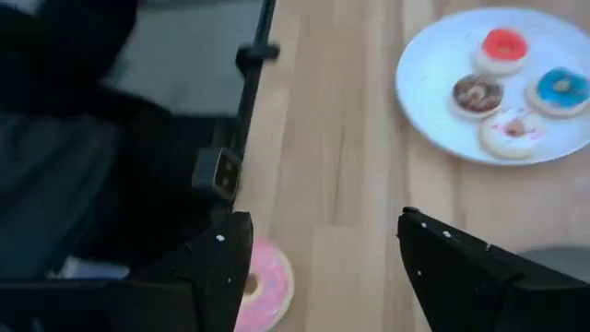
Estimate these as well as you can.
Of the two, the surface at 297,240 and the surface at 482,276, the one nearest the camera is the surface at 482,276.
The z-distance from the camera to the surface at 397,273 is twenty-six centimetres.
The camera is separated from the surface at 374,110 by thirty-four centimetres.
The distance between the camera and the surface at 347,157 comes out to thirty-two centimetres.
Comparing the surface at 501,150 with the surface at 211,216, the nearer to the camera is the surface at 501,150.
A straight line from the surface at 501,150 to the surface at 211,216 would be twenty-nine centimetres long.
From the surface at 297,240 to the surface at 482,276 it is twenty-four centimetres.
